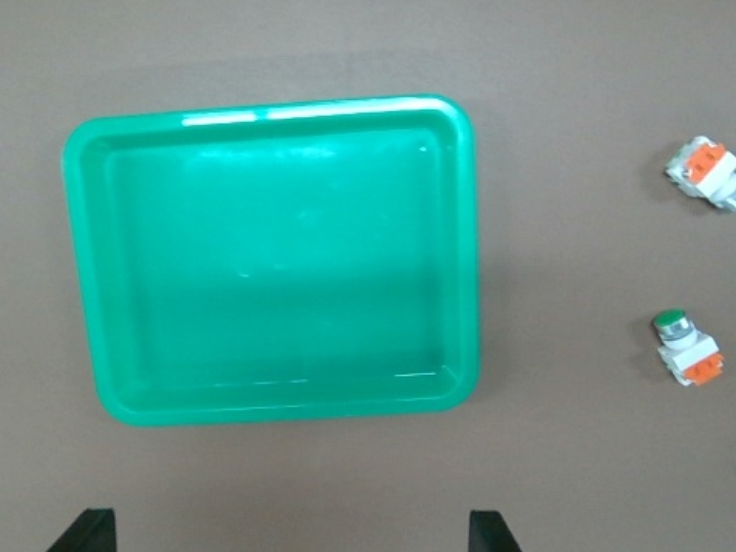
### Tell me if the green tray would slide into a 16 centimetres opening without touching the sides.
No

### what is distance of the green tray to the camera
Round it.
52 centimetres

